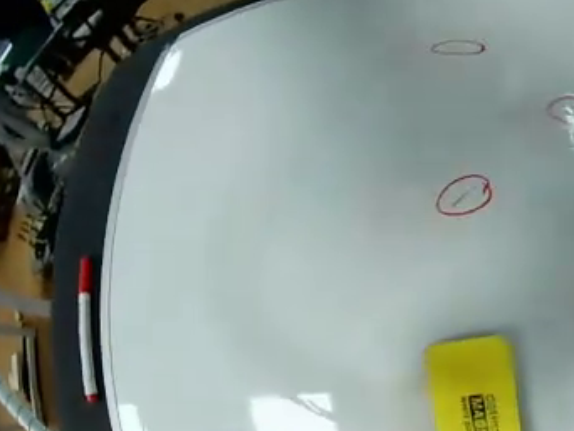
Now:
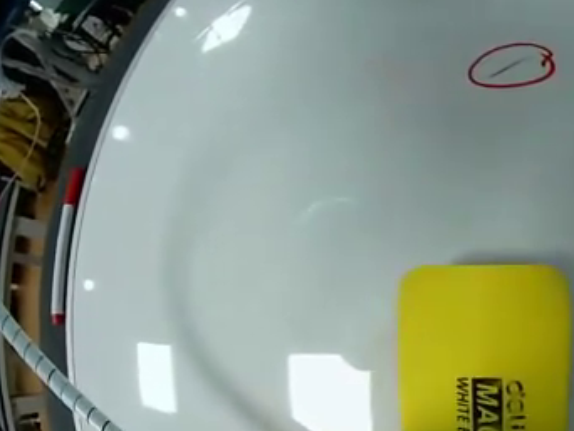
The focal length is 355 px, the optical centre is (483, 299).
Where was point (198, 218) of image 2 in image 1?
[254, 317]
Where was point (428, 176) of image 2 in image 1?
[423, 283]
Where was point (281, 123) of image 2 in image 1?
[308, 245]
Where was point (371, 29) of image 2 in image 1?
[359, 163]
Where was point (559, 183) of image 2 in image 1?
[501, 278]
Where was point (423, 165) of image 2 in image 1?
[418, 276]
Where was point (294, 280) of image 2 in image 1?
[347, 356]
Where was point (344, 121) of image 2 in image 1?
[359, 245]
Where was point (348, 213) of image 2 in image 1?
[376, 311]
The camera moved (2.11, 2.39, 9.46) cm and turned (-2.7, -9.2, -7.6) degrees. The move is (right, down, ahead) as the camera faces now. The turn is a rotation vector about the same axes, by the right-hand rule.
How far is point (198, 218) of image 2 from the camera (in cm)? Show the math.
Same point in image 1: (254, 317)
Lens distortion: too large to triangulate
Depth ≈ 13.0 cm
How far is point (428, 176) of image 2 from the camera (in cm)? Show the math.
Same point in image 1: (423, 283)
Lens distortion: too large to triangulate
Depth ≈ 12.9 cm
